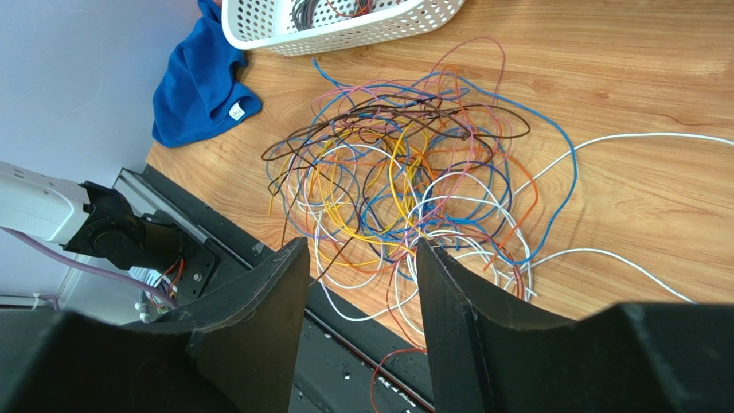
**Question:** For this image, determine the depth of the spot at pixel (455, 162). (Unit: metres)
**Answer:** 0.355m

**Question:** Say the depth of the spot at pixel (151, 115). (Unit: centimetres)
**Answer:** 74.1cm

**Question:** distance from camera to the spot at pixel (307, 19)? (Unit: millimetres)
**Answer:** 527mm

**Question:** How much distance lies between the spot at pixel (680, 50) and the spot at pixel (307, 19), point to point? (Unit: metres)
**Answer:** 0.431m

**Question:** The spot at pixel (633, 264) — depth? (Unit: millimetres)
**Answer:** 250mm

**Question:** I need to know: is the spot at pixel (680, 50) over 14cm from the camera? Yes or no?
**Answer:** yes

